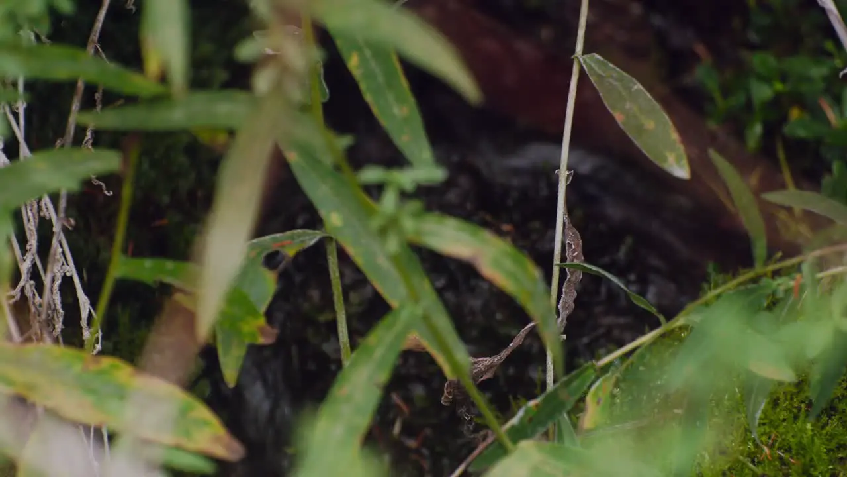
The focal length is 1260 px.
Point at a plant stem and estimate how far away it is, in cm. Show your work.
Location: (116, 244)
Opposite edges: (92, 352), (138, 142)
Size in the image = √((138 - 92)² + (352 - 142)²) = 215 px
True size ≈ 7.2 cm
Distance = focal length × true size / size in the image = 1260 × 7.2 / 215 = 42.2 cm
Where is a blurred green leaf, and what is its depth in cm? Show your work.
Location: (236, 205)
Opposite edges: (197, 335), (274, 89)
Size in the image = √((274 - 197)² + (335 - 89)²) = 258 px
True size ≈ 6.8 cm
Distance = focal length × true size / size in the image = 1260 × 6.8 / 258 = 33.2 cm
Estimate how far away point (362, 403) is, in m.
0.381
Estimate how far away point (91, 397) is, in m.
0.401
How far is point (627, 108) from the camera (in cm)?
52.0
